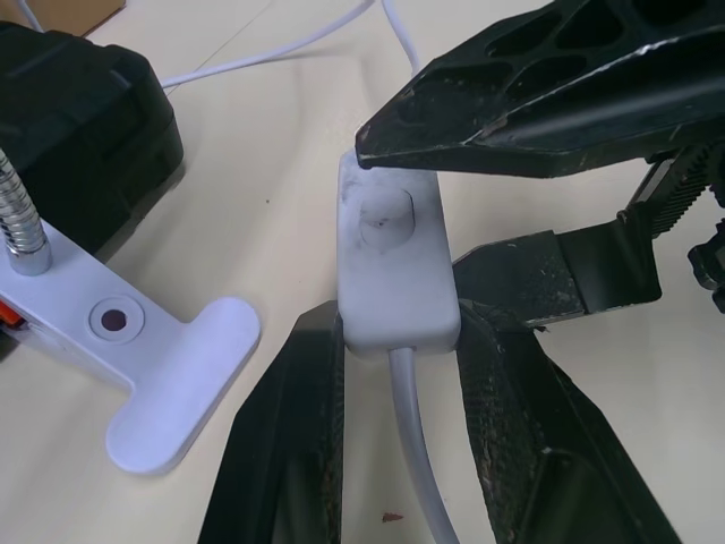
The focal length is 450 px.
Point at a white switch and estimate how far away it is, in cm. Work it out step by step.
Pixel: (391, 266)
Edges: (338, 252), (449, 252)
Span in pixels = 449 - 338 = 111 px
True span ≈ 2.3 cm
Depth = focal length · true span / span in pixels = 450 · 2.3 / 111 = 9.3 cm
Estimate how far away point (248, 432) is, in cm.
6.2
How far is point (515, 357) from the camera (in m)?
0.069
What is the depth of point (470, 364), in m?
0.083
